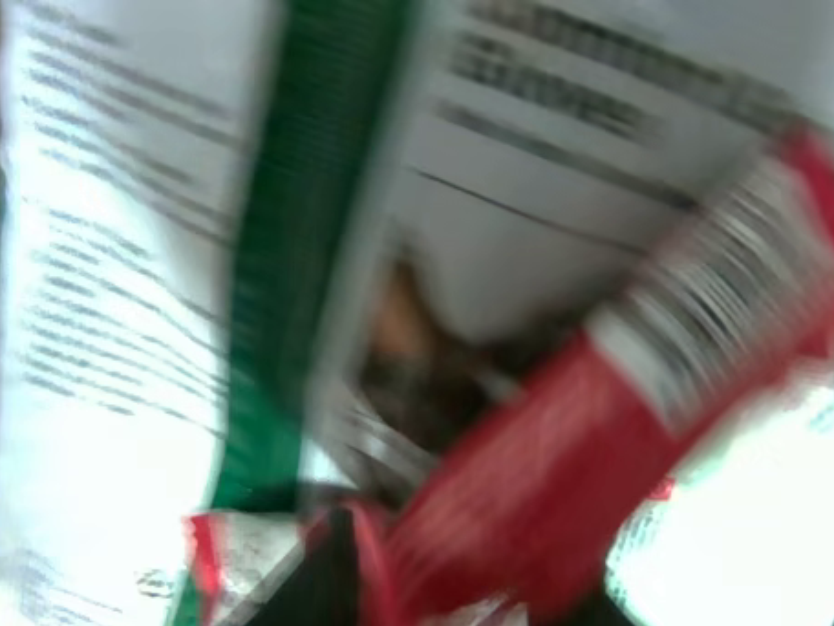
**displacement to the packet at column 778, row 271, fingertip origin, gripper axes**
right: 4.7cm, up: 4.5cm, forward: 0.3cm

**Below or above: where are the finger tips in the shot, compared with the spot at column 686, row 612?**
above

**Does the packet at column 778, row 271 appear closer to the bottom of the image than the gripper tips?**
no

